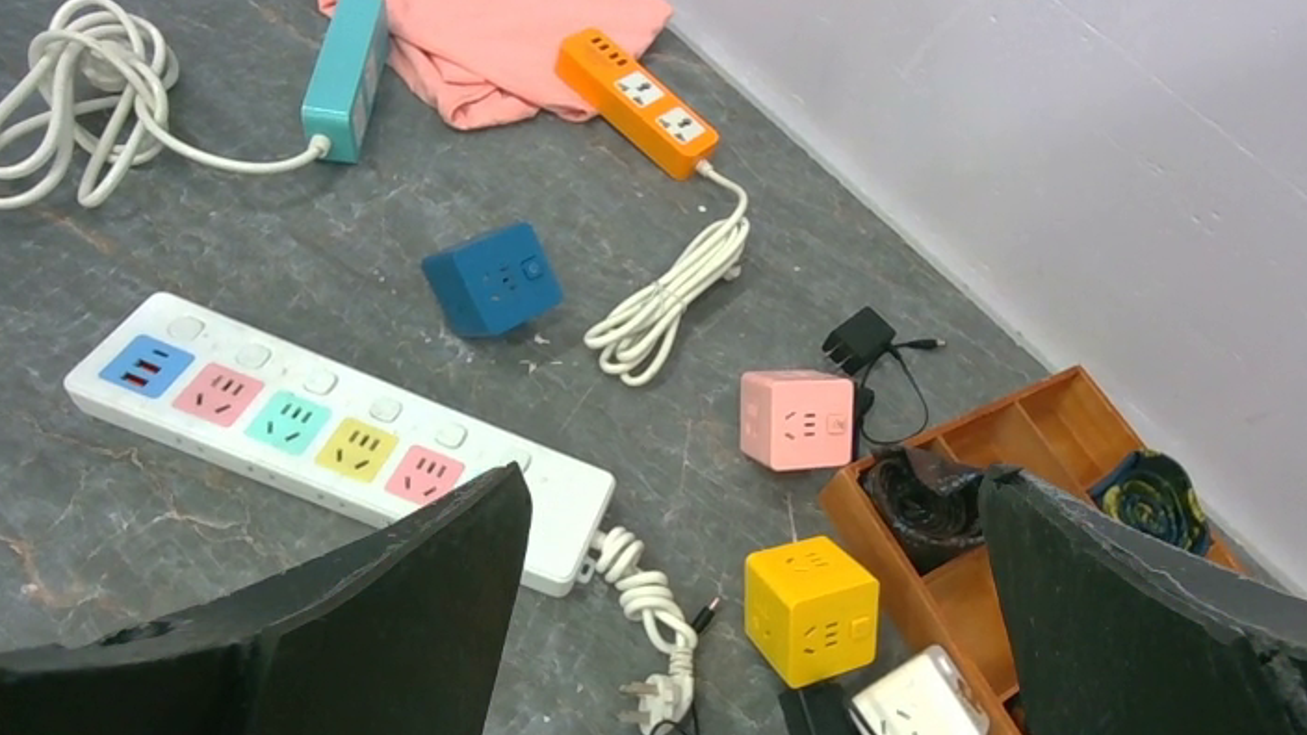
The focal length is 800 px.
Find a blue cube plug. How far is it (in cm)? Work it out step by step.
Position in the image: (491, 277)
Endpoints: (440, 307), (547, 256)
Apparent size = √((547 - 440)² + (307 - 256)²) = 119 px
True size ≈ 8.0 cm
Distance = focal length × true size / apparent size = 800 × 8.0 / 119 = 53.8 cm
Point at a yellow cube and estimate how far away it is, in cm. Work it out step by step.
Position in the image: (808, 583)
Endpoints: (796, 543), (829, 676)
Apparent size = √((829 - 796)² + (676 - 543)²) = 137 px
True size ≈ 7.9 cm
Distance = focal length × true size / apparent size = 800 × 7.9 / 137 = 46.1 cm
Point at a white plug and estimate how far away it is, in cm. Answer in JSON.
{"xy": [921, 719], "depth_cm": 44.3}
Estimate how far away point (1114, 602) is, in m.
0.096
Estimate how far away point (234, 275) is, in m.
0.532
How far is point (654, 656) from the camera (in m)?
0.481
